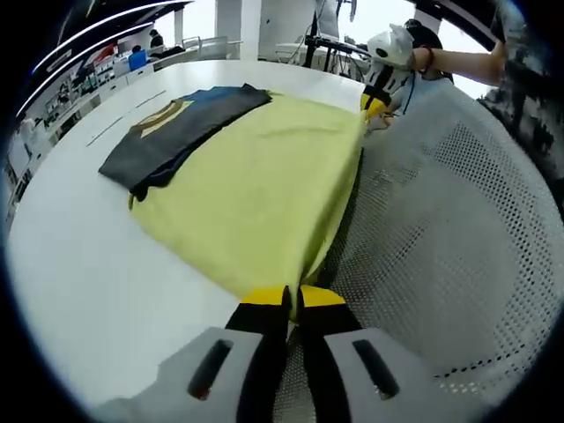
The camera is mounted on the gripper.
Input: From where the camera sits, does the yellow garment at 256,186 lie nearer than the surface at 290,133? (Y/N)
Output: Y
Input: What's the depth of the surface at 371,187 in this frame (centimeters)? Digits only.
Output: 20.1
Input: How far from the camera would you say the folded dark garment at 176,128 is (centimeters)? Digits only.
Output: 23.4
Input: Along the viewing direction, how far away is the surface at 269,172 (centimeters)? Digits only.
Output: 19.8
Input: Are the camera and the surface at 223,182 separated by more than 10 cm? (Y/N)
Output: Y
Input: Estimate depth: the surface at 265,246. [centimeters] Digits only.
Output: 14.3
